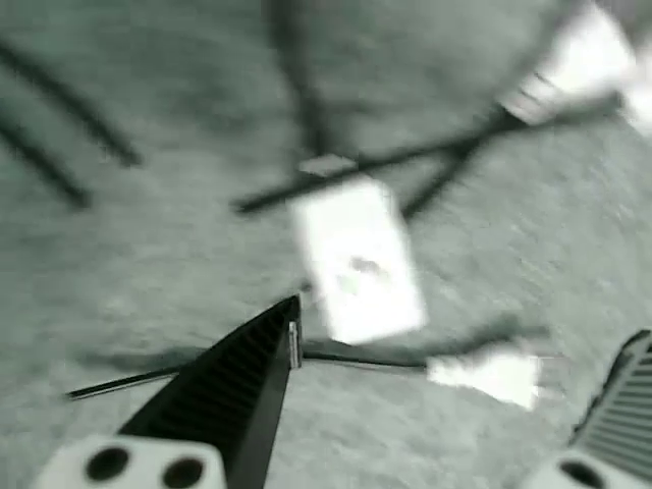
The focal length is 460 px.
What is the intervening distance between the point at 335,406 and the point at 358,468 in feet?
0.10

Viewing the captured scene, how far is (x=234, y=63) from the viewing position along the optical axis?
0.15m

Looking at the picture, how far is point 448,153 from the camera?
0.527 feet

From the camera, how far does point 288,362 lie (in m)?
0.12

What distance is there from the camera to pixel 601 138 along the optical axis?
16.5 centimetres

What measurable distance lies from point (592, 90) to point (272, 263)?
0.13 m

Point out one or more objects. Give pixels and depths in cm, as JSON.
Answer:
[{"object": "plug", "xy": [489, 372], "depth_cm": 17.2}]

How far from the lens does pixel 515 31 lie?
6.05 inches

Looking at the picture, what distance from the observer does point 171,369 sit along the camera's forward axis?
0.556 ft

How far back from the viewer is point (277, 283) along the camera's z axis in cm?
16.5

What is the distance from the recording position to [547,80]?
0.16 m

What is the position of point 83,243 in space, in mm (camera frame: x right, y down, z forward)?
(-82, -1, 156)

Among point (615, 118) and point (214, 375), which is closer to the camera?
point (214, 375)

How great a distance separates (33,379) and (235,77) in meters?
0.13

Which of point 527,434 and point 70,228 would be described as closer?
point 70,228

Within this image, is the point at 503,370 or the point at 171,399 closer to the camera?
the point at 171,399

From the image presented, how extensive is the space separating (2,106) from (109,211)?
4.4cm

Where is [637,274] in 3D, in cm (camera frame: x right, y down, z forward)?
(12.1, 1.1, 17.9)
